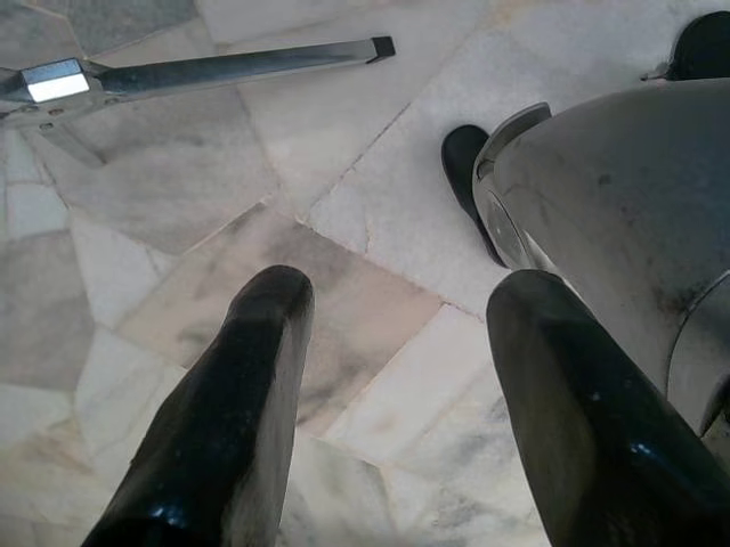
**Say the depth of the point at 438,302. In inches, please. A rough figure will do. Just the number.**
25

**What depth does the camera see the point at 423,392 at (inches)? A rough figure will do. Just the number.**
26

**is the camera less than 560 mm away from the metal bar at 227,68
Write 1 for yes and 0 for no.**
1

